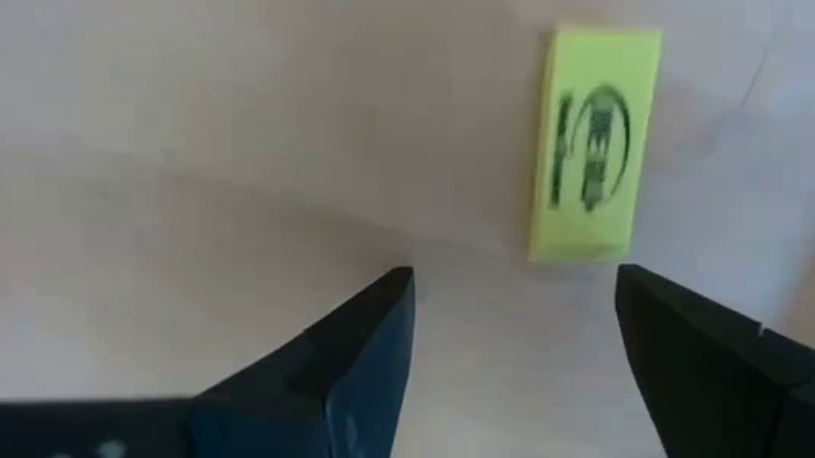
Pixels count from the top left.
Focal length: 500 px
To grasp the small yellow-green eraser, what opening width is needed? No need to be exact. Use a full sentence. The width of the small yellow-green eraser is 2 cm.
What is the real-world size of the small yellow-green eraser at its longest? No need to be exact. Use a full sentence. Measured along its longest side, the small yellow-green eraser is about 5 cm.
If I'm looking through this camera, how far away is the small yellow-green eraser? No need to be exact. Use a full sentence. Looking through the camera, the small yellow-green eraser is about 10 cm away.
